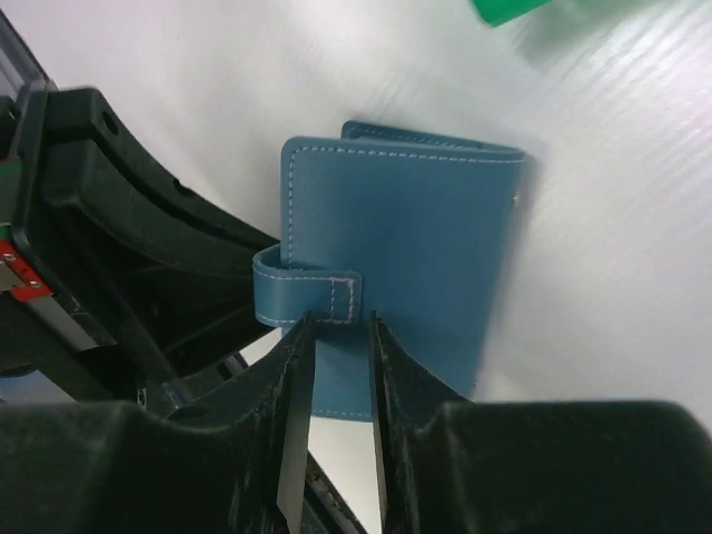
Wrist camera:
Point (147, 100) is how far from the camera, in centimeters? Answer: 27.0 cm.
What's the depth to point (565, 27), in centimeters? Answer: 13.4 cm.
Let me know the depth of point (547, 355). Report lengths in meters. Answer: 0.161 m.
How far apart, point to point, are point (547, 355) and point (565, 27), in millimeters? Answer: 111 mm.
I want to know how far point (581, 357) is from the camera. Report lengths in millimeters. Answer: 154 mm.
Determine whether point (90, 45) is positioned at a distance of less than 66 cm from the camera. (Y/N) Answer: Y.
